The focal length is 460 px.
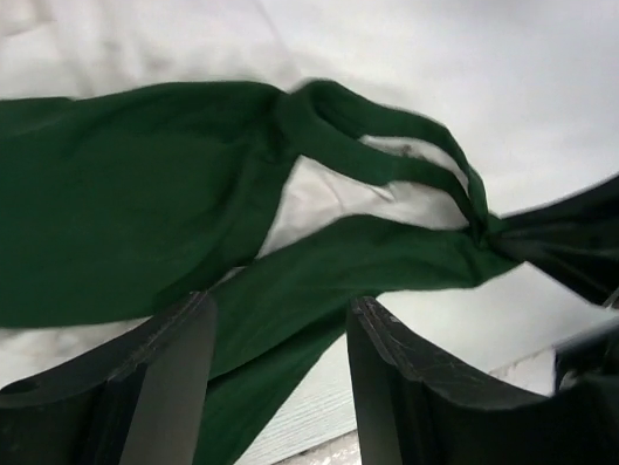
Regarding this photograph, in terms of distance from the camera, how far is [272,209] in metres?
0.313

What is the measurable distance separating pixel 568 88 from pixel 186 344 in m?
0.492

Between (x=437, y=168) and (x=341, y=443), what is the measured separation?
0.251 m

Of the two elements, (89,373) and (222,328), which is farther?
(222,328)

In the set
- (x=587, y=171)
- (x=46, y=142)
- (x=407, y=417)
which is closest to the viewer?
(x=407, y=417)

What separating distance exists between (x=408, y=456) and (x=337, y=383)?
1.091 ft

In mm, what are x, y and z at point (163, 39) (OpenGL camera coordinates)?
(-94, 124, -295)

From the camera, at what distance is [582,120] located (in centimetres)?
48.2

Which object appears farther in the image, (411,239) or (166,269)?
(411,239)

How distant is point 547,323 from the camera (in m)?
0.504

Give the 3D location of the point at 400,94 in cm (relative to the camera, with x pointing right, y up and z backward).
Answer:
(7.4, 11.2, -38.0)

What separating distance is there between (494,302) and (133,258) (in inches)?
13.84

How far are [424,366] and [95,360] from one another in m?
0.063

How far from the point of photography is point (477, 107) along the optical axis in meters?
0.418

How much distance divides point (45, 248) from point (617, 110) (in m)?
0.563

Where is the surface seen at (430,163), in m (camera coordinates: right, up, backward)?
(0.092, 0.052, -0.354)

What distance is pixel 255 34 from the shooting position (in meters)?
0.321

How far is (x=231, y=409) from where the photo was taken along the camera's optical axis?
342 millimetres

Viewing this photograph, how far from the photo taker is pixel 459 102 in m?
0.408

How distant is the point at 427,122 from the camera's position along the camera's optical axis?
0.333 m

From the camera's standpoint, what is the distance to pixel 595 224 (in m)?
0.258

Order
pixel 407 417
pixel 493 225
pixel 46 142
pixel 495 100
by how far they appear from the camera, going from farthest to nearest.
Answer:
pixel 495 100, pixel 493 225, pixel 46 142, pixel 407 417
